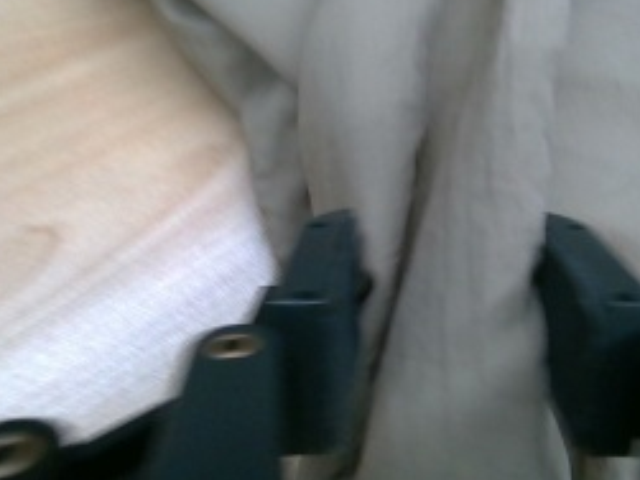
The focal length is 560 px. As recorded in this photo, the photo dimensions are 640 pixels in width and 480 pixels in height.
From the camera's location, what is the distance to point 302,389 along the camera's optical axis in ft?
0.257

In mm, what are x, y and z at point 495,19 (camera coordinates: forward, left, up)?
(115, -38, 48)

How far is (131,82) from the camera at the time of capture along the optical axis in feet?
0.576

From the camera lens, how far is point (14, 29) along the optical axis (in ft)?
0.599

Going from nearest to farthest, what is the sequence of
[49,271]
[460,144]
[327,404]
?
[327,404] → [460,144] → [49,271]

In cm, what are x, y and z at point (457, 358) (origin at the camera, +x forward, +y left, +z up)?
(8.8, -2.2, -1.9)

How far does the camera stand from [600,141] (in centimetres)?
16.4

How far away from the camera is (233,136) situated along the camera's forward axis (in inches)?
6.65

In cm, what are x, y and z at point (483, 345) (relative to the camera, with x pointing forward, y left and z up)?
(8.7, -2.6, -1.7)

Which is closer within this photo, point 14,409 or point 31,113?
point 14,409

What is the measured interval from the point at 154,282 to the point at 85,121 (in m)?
0.056

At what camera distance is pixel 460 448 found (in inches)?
3.31

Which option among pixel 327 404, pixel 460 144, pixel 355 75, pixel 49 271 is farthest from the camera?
pixel 49 271

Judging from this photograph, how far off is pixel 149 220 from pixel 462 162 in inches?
3.69

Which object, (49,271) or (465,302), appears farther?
(49,271)

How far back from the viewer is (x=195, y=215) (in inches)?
6.23

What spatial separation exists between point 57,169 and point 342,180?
8.9 centimetres

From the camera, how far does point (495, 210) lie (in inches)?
3.64

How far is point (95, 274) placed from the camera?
151 mm

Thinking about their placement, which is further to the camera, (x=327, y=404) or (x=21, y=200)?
(x=21, y=200)

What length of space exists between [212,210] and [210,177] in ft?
0.035

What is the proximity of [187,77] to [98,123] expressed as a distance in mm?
30
